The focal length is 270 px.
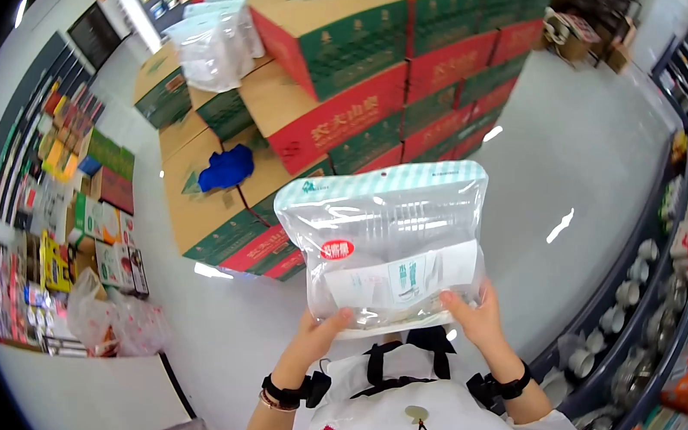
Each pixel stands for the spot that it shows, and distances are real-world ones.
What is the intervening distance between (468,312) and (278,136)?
1.632 feet

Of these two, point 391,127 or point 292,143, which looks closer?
point 292,143

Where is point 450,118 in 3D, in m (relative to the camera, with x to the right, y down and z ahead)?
(0.420, -0.385, 0.947)

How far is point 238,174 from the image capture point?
2.331 ft

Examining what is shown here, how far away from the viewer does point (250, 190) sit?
713 millimetres

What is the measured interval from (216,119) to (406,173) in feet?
2.035

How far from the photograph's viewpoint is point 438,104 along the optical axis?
0.817 meters

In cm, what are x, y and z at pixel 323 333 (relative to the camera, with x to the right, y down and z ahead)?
(-3.0, 15.4, 32.0)

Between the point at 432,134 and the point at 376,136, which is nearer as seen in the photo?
the point at 376,136

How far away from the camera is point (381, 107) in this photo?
681 millimetres

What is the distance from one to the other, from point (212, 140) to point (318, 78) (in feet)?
1.559

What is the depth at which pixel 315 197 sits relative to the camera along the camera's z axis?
1.068 feet

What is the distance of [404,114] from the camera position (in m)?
0.767

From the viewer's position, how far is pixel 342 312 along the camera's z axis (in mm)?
329

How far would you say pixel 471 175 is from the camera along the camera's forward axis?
324mm

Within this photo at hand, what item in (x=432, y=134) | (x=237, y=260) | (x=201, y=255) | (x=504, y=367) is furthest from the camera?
(x=432, y=134)

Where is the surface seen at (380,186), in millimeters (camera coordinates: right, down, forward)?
(45, -35, 325)

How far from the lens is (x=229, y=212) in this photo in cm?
70.3

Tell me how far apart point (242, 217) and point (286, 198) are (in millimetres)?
456

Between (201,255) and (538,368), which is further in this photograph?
(538,368)

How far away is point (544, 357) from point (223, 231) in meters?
1.631

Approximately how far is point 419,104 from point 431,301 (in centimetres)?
64.9

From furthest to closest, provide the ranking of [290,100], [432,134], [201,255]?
[432,134] > [201,255] > [290,100]
